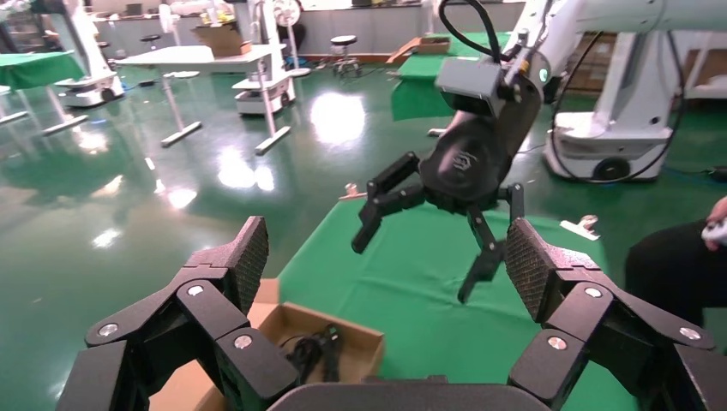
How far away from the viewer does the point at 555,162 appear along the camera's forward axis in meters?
2.473

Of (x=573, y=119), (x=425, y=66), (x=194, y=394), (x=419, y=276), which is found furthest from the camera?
(x=573, y=119)

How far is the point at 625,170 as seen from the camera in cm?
231.1

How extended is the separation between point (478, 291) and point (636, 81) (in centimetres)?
212.4

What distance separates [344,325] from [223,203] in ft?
7.313

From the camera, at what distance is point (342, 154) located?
3.109 metres

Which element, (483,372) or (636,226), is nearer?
(483,372)

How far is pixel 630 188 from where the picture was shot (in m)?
2.326

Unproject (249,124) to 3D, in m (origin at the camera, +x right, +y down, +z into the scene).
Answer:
(-1.184, -0.877, 3.822)

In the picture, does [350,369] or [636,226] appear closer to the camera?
[350,369]

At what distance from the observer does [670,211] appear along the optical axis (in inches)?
83.39

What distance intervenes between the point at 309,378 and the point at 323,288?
0.602ft

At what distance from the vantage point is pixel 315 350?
55.6 centimetres

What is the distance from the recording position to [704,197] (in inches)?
86.69

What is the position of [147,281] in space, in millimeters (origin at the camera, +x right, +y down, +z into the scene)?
(-1145, 378, 1960)

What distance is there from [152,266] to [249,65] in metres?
1.676

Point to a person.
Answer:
[686,265]

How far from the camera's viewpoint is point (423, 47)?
2307 millimetres
